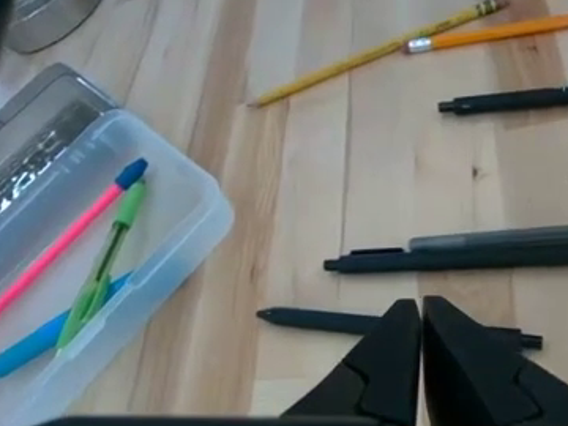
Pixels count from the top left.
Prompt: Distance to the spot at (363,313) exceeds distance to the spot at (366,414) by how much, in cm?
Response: Around 19.6 centimetres

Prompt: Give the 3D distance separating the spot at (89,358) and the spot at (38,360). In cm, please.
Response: Around 6.0 centimetres

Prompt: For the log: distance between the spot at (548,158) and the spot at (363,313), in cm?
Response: Around 12.6 centimetres

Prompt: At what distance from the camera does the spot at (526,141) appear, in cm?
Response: Around 26.1 centimetres

